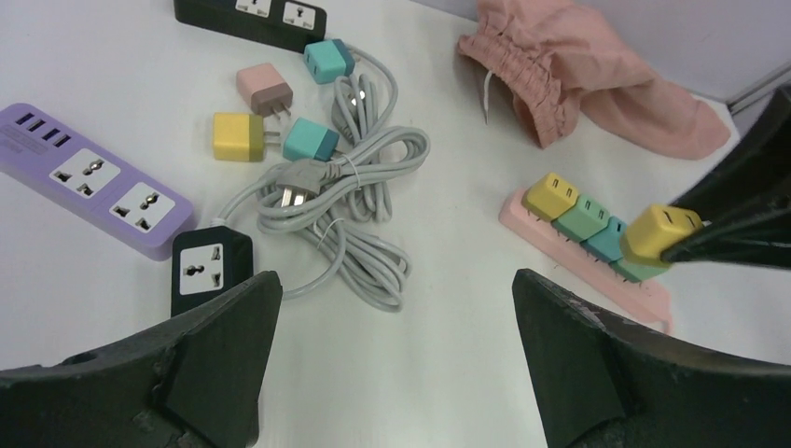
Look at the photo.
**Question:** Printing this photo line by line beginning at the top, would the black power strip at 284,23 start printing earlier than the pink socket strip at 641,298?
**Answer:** yes

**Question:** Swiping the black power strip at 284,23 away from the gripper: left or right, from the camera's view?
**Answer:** left

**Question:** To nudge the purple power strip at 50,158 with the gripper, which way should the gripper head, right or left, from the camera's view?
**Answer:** left

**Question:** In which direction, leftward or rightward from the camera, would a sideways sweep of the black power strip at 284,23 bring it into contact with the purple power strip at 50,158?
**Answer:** leftward

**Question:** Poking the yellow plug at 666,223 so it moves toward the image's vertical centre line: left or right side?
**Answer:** right

